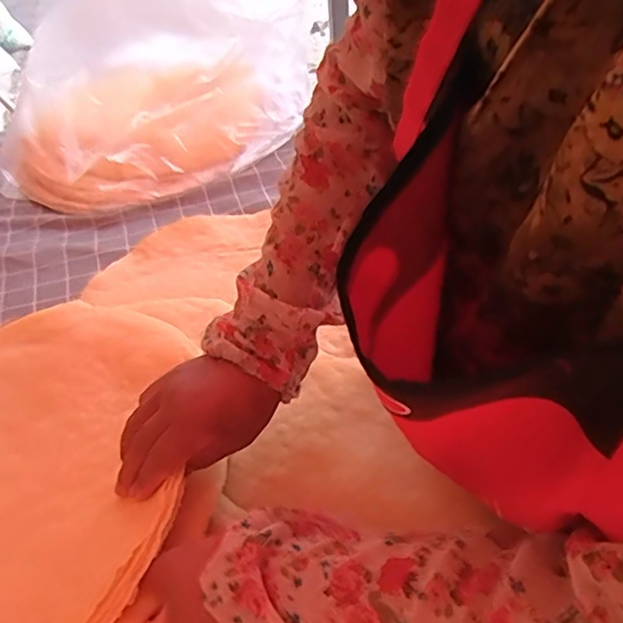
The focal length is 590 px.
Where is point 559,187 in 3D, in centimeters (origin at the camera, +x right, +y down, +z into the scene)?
(7.5, -3.7, 18.4)

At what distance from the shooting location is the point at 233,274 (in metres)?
0.710

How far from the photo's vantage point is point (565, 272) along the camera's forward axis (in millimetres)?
197

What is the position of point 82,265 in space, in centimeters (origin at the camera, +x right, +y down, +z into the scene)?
(-28.8, -5.6, 74.8)

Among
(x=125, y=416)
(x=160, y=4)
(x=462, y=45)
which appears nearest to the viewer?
(x=462, y=45)

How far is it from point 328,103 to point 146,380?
0.934 feet

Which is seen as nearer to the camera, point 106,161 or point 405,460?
point 405,460

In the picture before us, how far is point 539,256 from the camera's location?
0.649 ft

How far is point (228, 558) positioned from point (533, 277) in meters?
0.244

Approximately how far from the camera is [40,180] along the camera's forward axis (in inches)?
33.83

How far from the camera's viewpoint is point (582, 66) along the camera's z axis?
0.625ft

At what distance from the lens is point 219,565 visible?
0.341 metres

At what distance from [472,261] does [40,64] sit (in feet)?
2.780

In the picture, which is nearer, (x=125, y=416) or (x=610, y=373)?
(x=610, y=373)

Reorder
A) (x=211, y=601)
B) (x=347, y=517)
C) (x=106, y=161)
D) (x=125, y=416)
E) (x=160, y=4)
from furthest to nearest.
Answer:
(x=160, y=4), (x=106, y=161), (x=125, y=416), (x=347, y=517), (x=211, y=601)

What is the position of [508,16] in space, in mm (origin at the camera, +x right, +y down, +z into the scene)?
(70, -104, 219)

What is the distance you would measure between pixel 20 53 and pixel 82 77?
1780 mm

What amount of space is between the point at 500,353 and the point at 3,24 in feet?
8.723

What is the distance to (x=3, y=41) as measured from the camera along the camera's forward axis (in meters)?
2.296

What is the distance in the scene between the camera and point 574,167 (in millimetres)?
177

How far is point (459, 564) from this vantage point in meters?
0.291

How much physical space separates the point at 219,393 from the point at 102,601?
15.4 centimetres
